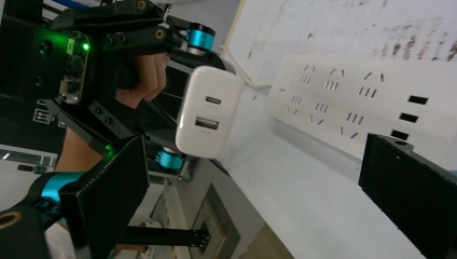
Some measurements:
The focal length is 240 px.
* **the power strip z distance from camera:** 225 millimetres
* **the charger longest dimension:** 47 millimetres
* **breadth of the charger:** 27 millimetres
* **the power strip located at (x=343, y=98) to the charger located at (x=215, y=85) dist:** 159 millimetres
